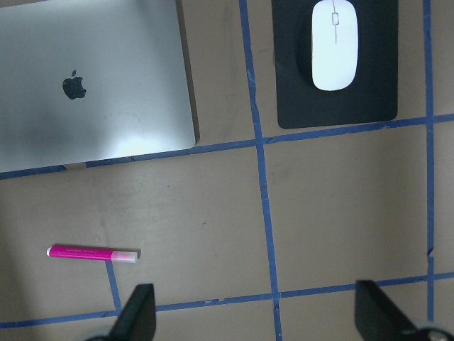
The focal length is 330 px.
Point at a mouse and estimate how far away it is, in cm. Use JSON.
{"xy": [335, 20], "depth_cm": 41.5}
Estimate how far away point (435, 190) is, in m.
0.477
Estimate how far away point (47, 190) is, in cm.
48.1
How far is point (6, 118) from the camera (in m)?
0.453
